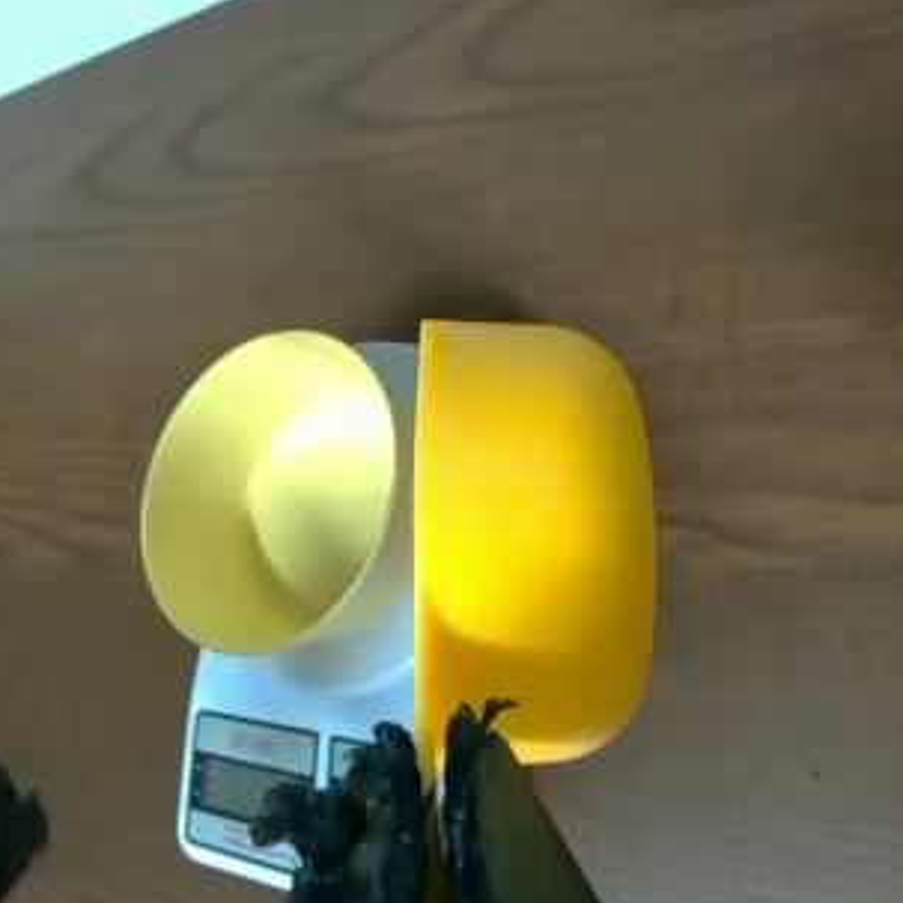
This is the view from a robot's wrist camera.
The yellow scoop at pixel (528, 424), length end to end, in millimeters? The true length of the yellow scoop at pixel (528, 424), not its pixel size, is 54 mm.
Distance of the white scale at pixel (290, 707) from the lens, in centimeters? The white scale at pixel (290, 707) has a depth from the camera of 38.8 cm.
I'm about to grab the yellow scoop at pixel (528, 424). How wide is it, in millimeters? To fit around the yellow scoop at pixel (528, 424), the fingers should spread 29 mm.
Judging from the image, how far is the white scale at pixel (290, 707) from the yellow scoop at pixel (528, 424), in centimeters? The white scale at pixel (290, 707) and the yellow scoop at pixel (528, 424) are 29.8 cm apart.
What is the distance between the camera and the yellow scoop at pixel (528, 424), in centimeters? The distance between the lens and the yellow scoop at pixel (528, 424) is 11.4 cm.
